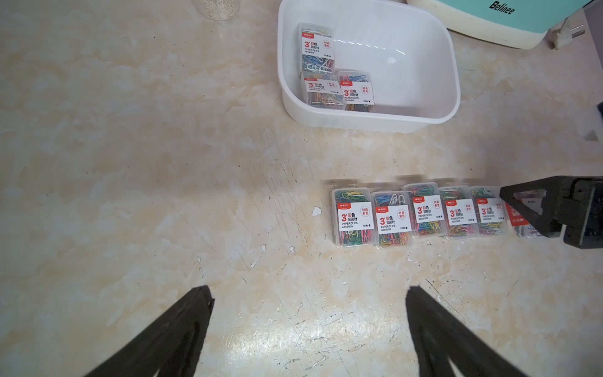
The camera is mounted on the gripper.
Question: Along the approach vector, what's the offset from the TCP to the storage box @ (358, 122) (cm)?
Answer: Around 21.1cm to go.

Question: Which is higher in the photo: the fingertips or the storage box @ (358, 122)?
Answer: The storage box @ (358, 122) is higher in the photo.

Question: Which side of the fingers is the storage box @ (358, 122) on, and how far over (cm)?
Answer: It's 7.2cm right.

